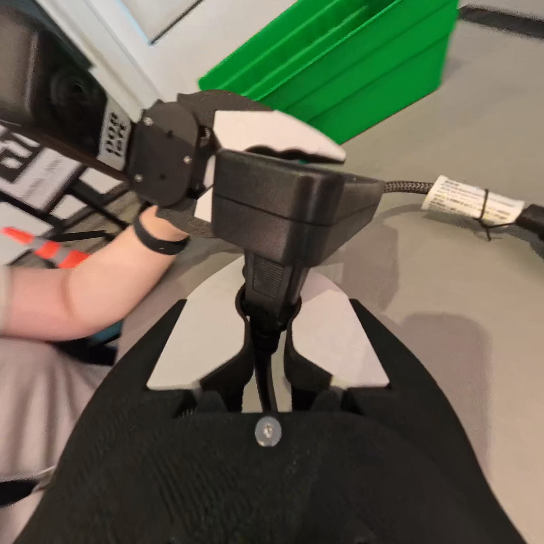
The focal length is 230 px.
Compared with the black plug at (x=269, y=276), the grey table at (x=471, y=309) is farther from the lens by 7.6 cm.
distance from the grey table at (x=471, y=309) to the black power strip at (x=279, y=206) is roughly 17.1 cm
Point (x=14, y=442) sits deeper in the scene than the black power strip at (x=279, y=206), by 17.3 cm.
